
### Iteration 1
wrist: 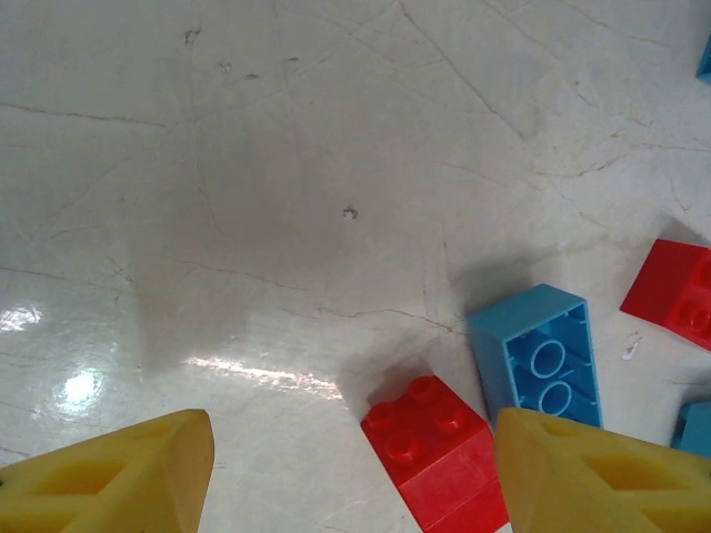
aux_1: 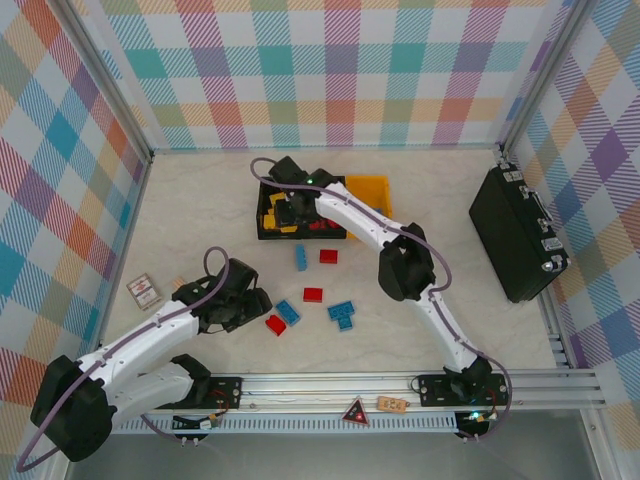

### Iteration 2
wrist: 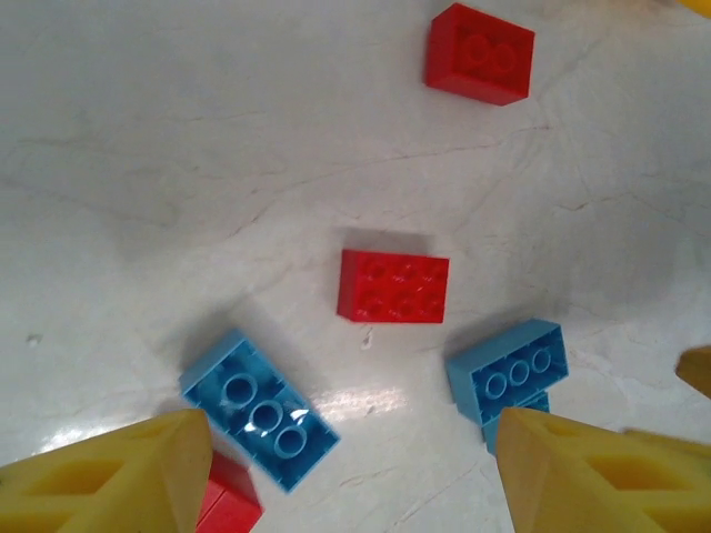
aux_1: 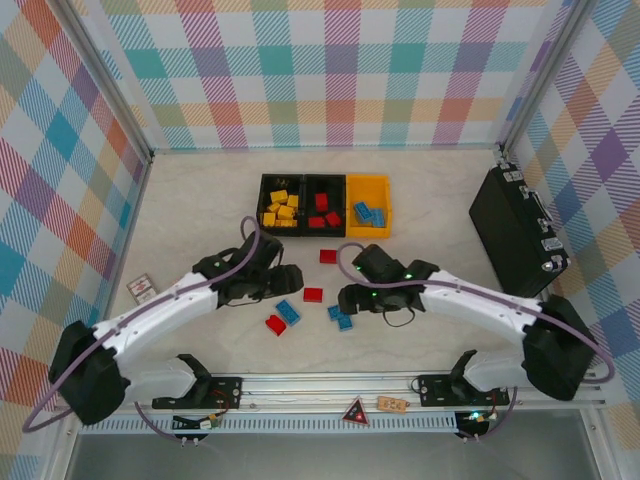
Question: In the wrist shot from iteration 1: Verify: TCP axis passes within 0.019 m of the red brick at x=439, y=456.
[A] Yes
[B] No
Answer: [B]

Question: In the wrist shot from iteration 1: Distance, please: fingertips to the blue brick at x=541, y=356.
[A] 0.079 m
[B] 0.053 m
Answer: [A]

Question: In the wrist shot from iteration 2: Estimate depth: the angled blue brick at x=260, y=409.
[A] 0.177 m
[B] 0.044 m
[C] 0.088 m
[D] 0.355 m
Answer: [A]

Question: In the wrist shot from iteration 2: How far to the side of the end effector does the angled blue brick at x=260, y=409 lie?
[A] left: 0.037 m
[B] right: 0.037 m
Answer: [A]

